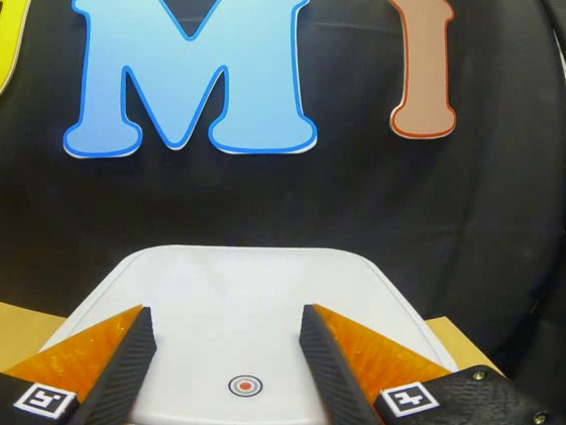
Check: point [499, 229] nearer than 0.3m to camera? Nope
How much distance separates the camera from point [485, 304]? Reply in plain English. From the viewpoint of this photo, point [485, 304] is 569mm away.
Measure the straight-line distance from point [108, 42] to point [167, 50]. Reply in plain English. As the crow flies, point [108, 42] to point [167, 50] is 91mm.
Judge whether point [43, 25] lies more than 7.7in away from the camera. Yep
